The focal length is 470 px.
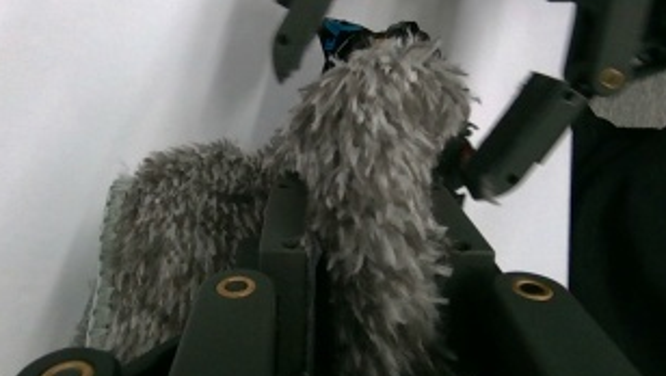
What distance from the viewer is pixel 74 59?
0.527ft

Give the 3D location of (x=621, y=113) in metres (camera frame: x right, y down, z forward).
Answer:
(0.710, -0.184, 1.176)

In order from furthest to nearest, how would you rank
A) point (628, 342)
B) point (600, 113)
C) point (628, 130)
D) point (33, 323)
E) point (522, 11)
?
point (600, 113) → point (628, 130) → point (628, 342) → point (522, 11) → point (33, 323)

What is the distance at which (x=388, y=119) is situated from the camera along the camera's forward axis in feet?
0.268

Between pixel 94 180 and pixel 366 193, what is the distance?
11.4cm

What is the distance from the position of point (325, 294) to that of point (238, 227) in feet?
0.096

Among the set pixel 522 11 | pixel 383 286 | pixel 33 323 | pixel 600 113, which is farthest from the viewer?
pixel 600 113

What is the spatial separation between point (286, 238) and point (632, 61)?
111 millimetres

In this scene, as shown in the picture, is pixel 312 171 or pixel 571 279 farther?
pixel 571 279

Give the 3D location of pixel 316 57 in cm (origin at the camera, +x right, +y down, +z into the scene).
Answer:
(-0.7, -5.3, 19.1)

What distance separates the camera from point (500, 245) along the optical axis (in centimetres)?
19.5

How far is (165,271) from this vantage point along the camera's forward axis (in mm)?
96

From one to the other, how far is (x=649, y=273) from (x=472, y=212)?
0.152 metres

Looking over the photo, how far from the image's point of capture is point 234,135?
6.76 inches

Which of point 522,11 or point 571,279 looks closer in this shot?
point 522,11

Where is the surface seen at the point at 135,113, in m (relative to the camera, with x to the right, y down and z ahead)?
(-0.070, -0.026, 0.163)

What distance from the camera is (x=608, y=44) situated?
0.126m

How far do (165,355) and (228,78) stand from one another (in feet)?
0.420

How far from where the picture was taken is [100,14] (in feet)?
0.551

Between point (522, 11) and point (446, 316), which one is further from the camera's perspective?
point (522, 11)

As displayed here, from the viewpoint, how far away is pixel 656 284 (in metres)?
0.272

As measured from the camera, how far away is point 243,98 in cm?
17.7

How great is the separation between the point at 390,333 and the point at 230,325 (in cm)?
2.5
